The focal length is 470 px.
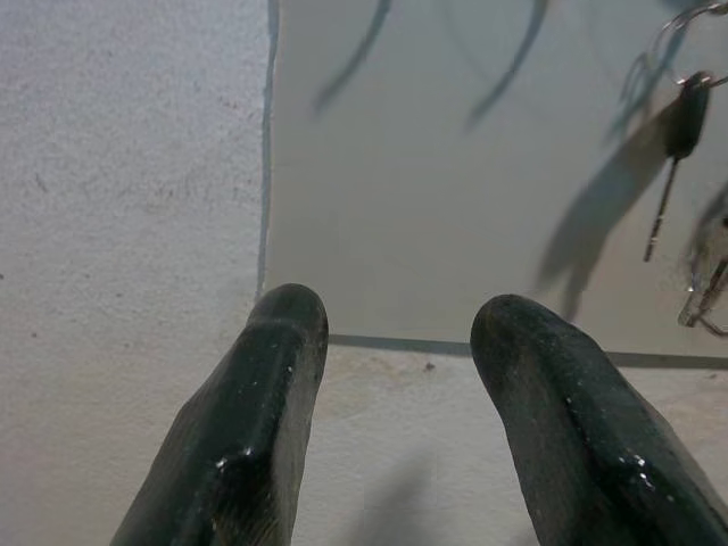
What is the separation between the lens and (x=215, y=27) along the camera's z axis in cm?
17.8

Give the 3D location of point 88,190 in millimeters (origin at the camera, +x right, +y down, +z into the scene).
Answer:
(-123, -37, 200)

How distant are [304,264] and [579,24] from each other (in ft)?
0.50

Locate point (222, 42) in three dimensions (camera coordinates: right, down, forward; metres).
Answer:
(-0.057, -0.091, 0.180)

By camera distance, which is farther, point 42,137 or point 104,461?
point 104,461

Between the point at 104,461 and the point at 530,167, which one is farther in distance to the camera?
the point at 104,461

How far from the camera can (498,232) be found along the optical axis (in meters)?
0.21

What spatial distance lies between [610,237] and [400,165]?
0.350ft

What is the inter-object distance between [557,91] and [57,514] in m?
0.36

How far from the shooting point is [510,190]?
207 millimetres

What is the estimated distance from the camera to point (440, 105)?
0.626ft

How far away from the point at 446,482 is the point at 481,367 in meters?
0.21

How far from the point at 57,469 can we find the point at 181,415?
0.27 meters

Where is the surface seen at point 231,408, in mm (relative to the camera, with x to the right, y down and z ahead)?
(-18, 18, 61)

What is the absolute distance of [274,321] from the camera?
8.0 cm

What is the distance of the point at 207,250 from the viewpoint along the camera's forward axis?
214 millimetres

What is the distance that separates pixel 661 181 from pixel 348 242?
5.74 inches

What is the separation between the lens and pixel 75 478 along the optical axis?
0.27m

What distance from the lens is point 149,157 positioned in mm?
196

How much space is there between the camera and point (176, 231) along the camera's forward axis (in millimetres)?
210
